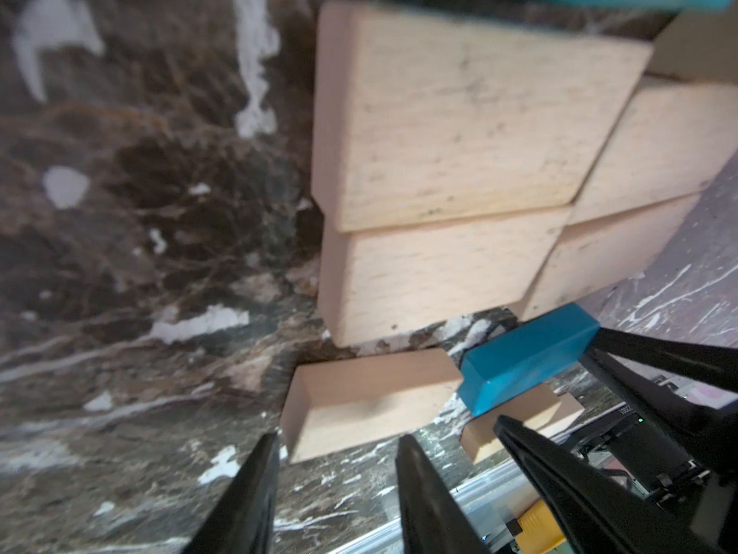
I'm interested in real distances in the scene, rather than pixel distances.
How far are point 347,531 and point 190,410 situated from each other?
0.213 m

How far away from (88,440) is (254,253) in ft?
0.214

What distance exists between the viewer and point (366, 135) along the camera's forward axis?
0.148 ft

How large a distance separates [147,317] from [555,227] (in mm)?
95

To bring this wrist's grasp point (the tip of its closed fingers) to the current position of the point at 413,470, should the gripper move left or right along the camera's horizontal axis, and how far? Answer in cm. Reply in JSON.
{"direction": "right", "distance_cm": 2.1}

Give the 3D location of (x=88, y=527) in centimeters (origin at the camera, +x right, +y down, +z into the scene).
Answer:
(-9.3, 7.8, 9.4)

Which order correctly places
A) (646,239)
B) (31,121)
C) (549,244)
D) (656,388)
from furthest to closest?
(656,388) > (646,239) > (549,244) > (31,121)

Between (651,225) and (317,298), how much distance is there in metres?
0.103

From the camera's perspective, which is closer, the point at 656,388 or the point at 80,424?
the point at 80,424

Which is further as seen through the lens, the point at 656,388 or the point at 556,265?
the point at 656,388

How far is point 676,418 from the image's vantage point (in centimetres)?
13.9

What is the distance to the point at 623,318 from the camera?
0.655 feet

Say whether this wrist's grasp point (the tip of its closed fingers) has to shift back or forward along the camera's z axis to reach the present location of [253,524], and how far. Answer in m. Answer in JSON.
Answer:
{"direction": "back", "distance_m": 0.034}

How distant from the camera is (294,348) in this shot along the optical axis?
0.285 feet

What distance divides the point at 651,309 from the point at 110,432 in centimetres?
27.8

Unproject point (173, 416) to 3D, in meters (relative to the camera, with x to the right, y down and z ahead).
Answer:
(-0.055, 0.036, 0.081)

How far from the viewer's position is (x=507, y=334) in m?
0.138

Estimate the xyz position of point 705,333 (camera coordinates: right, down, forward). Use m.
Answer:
(0.334, 0.053, 0.347)

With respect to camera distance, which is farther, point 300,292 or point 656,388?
point 656,388

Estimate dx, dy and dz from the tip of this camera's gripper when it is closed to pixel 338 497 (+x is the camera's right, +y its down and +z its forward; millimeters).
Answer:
(-9, 70, 85)

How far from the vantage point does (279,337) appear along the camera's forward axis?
0.082 meters

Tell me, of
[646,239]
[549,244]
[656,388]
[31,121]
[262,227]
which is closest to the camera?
[31,121]

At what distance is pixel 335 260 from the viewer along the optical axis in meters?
0.063

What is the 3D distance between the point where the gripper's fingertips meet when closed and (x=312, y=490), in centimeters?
8.3

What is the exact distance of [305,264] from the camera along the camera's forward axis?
71mm

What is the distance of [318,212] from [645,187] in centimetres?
8.5

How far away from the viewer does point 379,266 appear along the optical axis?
6.1cm
